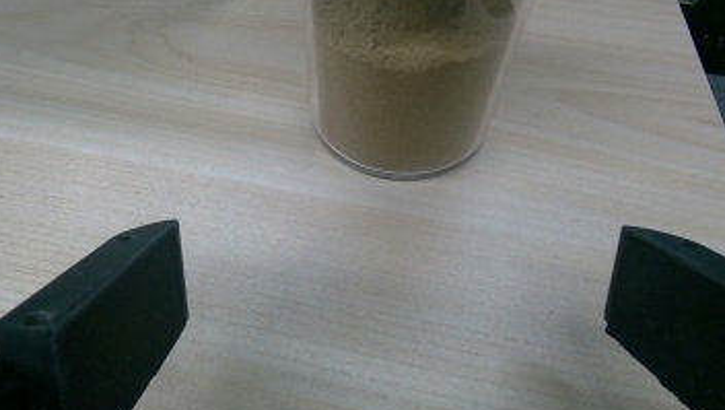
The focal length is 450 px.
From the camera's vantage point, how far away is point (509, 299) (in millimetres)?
163

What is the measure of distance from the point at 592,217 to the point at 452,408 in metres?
0.099

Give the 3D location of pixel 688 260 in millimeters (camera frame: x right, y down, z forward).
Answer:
(58, 10, 81)

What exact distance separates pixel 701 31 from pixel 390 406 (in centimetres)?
151.8

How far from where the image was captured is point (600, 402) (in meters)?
0.143

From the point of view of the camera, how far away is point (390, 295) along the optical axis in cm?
16.2

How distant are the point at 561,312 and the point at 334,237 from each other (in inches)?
3.43

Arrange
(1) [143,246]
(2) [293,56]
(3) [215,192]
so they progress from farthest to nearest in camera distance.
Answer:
1. (2) [293,56]
2. (3) [215,192]
3. (1) [143,246]

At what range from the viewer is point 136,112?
0.214 metres

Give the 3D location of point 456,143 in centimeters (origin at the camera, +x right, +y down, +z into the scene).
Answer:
(3.8, -2.5, 18.4)

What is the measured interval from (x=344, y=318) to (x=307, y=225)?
0.136 feet

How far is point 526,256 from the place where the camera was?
173 millimetres

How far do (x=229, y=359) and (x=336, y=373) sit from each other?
36 mm

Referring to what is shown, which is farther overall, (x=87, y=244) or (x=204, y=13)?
(x=204, y=13)

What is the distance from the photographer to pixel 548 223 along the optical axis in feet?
0.599

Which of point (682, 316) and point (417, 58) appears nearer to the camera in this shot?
point (682, 316)

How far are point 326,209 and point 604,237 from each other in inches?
4.40

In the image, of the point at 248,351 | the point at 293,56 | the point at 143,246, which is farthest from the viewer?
the point at 293,56

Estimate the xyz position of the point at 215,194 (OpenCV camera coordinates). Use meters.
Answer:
(-0.062, -0.004, 0.187)

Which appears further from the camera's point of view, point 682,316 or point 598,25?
point 598,25

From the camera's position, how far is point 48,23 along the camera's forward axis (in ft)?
0.836

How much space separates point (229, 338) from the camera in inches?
5.97

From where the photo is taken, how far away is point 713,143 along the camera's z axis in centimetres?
21.1
